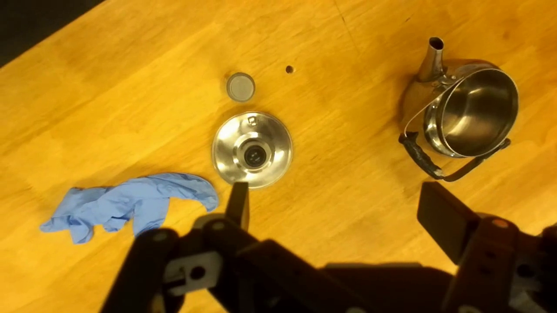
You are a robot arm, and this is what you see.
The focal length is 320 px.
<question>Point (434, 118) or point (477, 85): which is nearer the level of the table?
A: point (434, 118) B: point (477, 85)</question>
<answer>B</answer>
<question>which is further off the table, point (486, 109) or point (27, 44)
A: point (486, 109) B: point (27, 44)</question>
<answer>A</answer>
